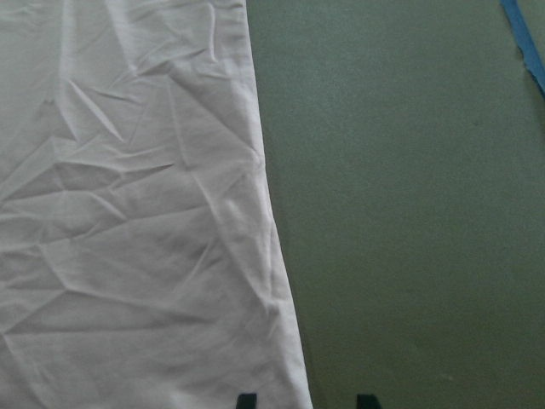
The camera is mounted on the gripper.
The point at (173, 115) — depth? 21 cm from the camera.
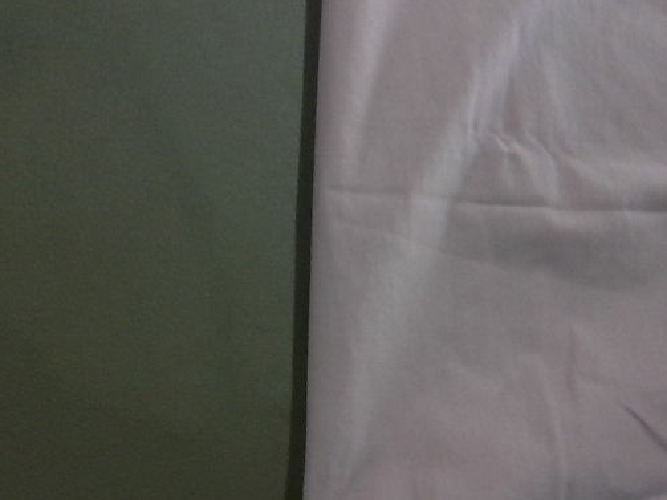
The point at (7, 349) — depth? 15 cm from the camera.
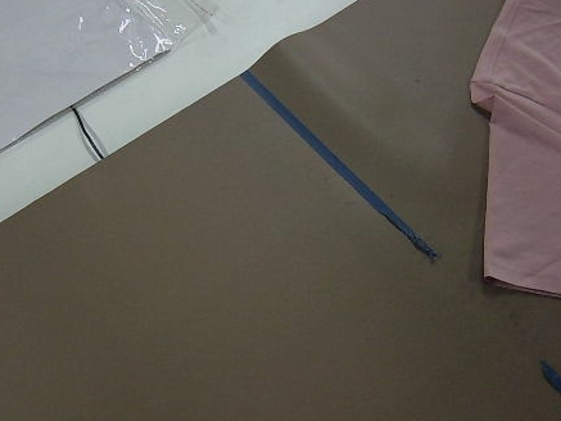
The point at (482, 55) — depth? 59 cm from the camera.
